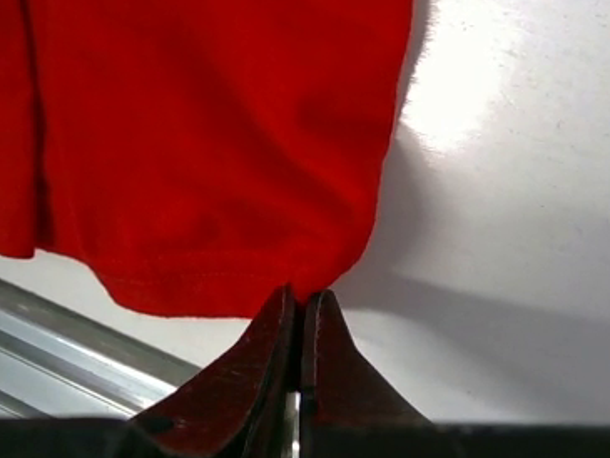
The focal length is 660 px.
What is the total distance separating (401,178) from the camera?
0.148 m

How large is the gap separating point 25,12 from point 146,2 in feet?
0.140

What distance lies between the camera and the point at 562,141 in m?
0.129

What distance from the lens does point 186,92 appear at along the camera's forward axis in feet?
0.521

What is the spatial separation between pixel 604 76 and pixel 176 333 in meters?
0.139

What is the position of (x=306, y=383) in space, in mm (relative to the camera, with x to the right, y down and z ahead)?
(0, 21, 91)

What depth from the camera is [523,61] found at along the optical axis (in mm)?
127

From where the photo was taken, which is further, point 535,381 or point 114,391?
point 114,391

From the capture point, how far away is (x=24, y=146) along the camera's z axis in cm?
18.9

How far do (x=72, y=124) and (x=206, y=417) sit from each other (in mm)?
120

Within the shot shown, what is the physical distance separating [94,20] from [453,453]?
154 millimetres

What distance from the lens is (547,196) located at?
0.135 meters

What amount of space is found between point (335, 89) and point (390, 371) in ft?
0.245

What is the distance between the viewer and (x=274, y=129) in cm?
15.0

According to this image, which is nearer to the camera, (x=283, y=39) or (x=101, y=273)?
(x=283, y=39)

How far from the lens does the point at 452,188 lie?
0.143 m

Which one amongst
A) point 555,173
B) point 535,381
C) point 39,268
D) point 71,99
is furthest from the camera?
point 39,268

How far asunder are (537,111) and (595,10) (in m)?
0.021

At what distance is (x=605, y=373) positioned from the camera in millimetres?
144

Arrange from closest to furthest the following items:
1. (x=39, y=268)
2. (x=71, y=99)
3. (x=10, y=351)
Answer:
(x=71, y=99) → (x=39, y=268) → (x=10, y=351)

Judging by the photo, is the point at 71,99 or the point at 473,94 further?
the point at 71,99

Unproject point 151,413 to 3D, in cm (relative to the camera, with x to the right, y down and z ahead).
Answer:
(-1.9, 2.3, 8.2)

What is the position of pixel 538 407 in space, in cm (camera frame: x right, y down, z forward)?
(5.6, 4.2, 15.5)
